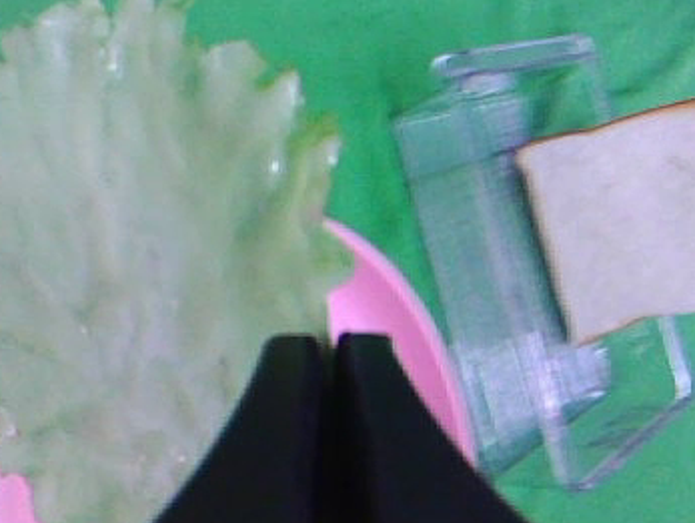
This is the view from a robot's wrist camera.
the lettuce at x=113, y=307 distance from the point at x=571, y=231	40.0 cm
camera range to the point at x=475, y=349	48.0 cm
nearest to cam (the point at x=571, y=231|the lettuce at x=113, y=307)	The lettuce at x=113, y=307
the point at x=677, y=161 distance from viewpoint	49.0 cm
